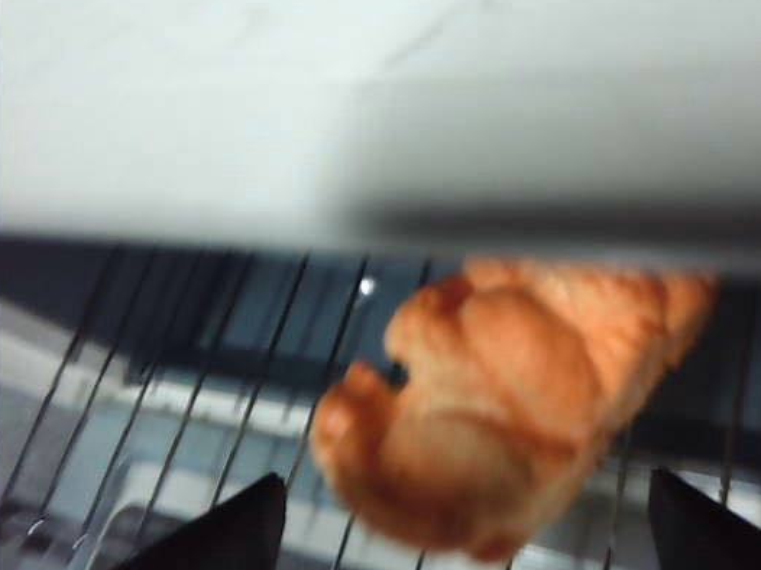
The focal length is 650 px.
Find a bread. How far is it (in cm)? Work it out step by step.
Position in the image: (498, 404)
Endpoints: (406, 299), (605, 453)
Span in the image = sqrt((605 - 406)^2 + (453 - 299)^2) = 252 px
Actual span ≈ 5.2 cm
Distance from the camera = focal length * actual span / span in the image = 650 * 5.2 / 252 = 13.4 cm
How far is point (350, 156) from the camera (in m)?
0.090
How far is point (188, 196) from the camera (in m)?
0.110
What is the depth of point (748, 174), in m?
0.076
